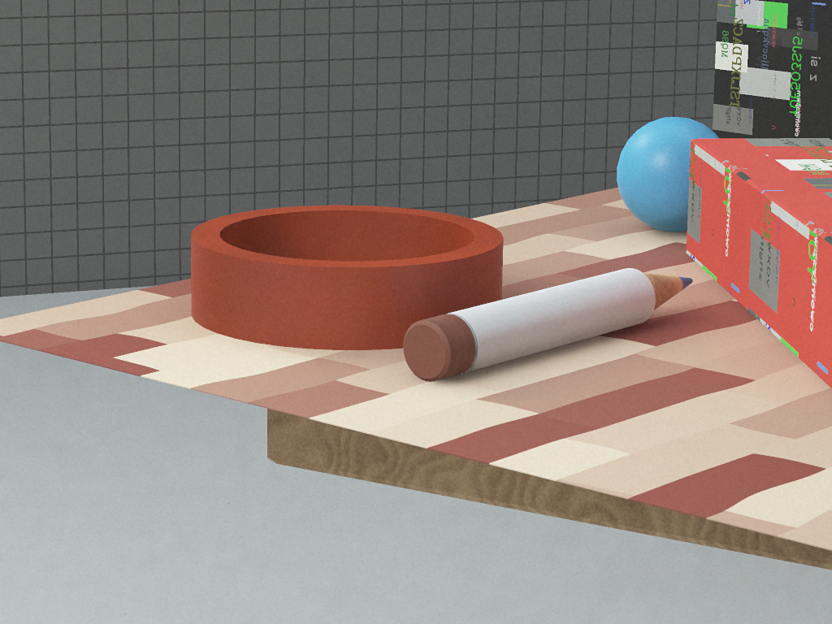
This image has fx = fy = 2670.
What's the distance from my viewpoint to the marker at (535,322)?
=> It's about 29.3 inches away.
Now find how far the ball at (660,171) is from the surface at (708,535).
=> Around 9.9 inches, point to point.
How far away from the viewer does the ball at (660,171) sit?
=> About 35.8 inches.
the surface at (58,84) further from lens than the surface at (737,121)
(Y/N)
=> Y
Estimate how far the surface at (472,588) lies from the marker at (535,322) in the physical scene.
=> They're about 67.7 inches apart.
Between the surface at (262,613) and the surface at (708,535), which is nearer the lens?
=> It looks like the surface at (708,535) is nearer.
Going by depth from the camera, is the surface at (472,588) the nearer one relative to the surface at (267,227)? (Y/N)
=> N
